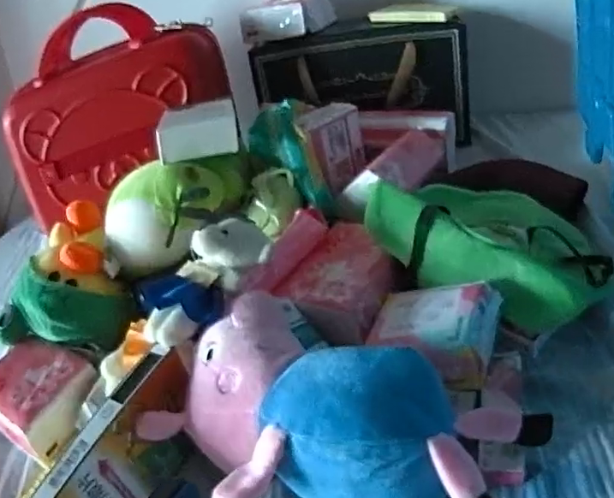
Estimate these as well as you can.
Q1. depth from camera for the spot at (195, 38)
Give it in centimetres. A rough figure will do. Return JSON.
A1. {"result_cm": 59}

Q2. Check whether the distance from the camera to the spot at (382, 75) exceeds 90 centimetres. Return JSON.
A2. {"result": false}

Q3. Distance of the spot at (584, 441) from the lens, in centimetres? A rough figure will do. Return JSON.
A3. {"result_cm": 29}

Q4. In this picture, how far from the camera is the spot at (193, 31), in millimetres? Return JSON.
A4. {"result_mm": 590}

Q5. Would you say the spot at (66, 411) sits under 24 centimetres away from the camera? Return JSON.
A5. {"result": false}

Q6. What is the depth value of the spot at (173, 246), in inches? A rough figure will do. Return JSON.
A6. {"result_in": 19}

